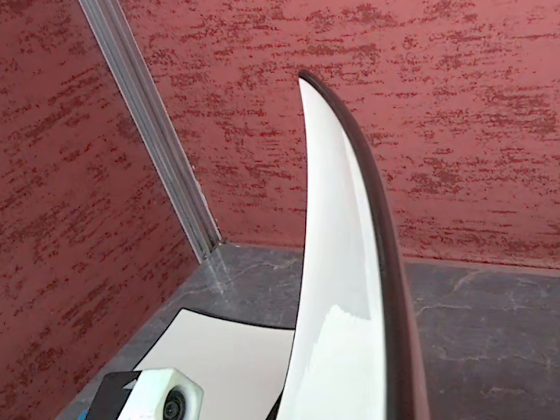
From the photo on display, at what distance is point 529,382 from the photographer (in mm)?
495

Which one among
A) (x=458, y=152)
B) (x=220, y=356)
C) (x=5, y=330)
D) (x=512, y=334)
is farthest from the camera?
(x=5, y=330)

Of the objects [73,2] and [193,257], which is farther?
[193,257]

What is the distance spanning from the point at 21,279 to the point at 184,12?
366 millimetres

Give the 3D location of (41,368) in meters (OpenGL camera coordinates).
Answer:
(-0.283, -0.181, -0.766)

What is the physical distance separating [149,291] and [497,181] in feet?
1.816

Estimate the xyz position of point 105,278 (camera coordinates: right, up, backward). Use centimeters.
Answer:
(-23.0, -8.5, -82.9)

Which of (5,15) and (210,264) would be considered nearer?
(5,15)

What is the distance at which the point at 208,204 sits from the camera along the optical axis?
92.0 centimetres

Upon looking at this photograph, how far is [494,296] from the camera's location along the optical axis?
0.599 m

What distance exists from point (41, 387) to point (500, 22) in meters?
0.693

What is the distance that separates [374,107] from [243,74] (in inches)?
7.50

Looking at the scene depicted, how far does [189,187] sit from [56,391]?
310 millimetres

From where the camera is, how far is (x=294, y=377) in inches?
6.86

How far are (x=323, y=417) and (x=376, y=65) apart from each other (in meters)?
0.500

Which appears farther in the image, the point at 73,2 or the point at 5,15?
the point at 73,2

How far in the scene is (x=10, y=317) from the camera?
731mm

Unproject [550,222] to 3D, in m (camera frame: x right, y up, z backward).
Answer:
(0.324, -0.015, -0.582)

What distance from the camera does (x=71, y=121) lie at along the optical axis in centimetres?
77.4

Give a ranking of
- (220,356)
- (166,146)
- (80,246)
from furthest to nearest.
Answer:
(166,146)
(80,246)
(220,356)

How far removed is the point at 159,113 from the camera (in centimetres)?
84.6

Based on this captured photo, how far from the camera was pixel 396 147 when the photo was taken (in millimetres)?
645

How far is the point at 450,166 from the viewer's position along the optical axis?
61.7 cm
